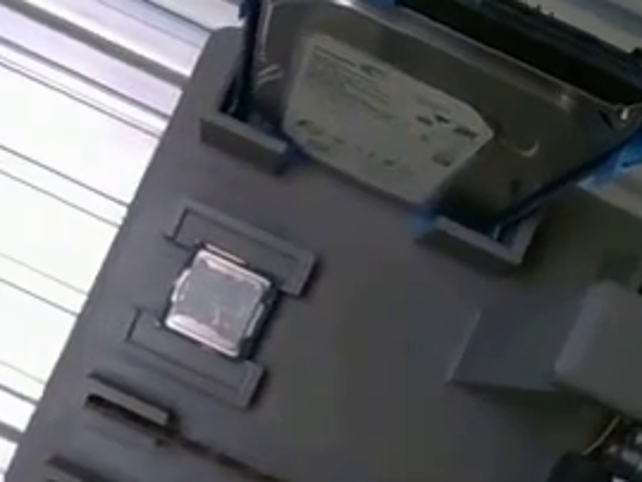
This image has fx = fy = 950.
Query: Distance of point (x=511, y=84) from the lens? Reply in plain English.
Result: The camera is 24.3 cm from point (x=511, y=84).
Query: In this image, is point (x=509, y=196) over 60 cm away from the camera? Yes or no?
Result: no
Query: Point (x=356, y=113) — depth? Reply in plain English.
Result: About 30.6 cm.
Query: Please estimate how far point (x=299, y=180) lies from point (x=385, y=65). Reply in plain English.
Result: It's about 11.9 cm.
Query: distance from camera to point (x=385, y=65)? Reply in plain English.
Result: The depth is 26.2 cm.
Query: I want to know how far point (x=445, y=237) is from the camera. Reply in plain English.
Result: 35.6 cm, roughly.
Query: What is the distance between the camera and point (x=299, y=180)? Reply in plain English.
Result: Maybe 37.6 cm.
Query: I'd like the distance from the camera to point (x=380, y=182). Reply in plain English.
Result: 36.2 cm, roughly.
